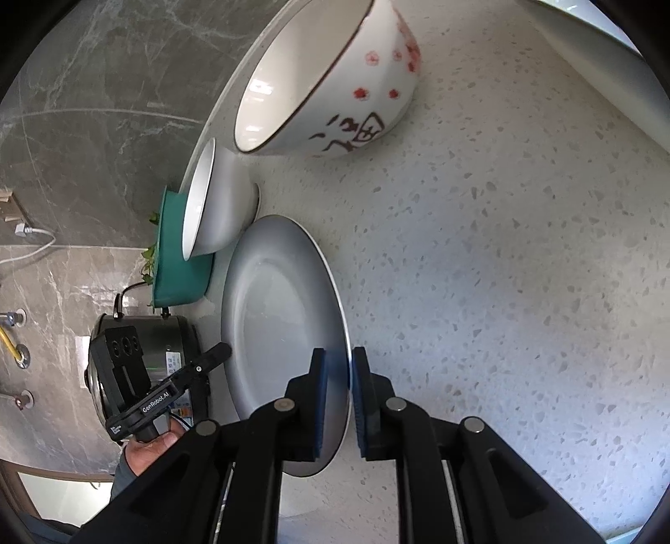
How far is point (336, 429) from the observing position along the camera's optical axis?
126 millimetres

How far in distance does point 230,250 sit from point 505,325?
28.3 cm

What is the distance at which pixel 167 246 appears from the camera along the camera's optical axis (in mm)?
273

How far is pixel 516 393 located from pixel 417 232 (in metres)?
0.079

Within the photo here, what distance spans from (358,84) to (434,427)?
11.8 centimetres

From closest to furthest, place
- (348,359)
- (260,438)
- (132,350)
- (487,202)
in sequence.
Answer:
(260,438), (487,202), (348,359), (132,350)

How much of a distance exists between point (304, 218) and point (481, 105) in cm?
12.8

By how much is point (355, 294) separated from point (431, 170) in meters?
0.072

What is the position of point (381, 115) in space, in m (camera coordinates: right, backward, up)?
(0.019, -0.086, 0.071)

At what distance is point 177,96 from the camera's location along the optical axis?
193mm

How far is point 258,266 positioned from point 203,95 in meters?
0.227

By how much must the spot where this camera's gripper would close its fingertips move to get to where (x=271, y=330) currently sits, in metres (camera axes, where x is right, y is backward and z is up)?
(-0.050, -0.066, 0.003)

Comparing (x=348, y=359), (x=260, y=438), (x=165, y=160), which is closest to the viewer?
(x=260, y=438)

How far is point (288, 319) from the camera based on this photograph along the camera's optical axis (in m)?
0.176

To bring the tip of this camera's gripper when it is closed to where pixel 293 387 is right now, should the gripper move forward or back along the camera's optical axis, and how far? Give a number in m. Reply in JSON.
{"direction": "back", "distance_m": 0.037}

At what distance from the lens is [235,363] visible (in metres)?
0.249

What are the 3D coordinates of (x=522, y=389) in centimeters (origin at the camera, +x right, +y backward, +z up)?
(6.9, -7.0, -3.7)

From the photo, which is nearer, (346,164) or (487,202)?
(487,202)

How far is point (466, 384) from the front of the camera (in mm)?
88

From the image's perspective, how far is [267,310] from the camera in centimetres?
20.1

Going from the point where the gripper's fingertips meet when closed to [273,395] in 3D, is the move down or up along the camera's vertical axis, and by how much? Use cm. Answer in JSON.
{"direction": "down", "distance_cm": 5.3}

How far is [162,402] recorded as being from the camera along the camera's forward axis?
0.638 ft

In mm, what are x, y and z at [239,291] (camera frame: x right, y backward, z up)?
(-93, -240, -3)

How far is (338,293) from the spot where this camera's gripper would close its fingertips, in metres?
0.034

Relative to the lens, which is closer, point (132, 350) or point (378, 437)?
point (378, 437)

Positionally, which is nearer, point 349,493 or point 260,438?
point 260,438

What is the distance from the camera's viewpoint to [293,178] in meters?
0.179
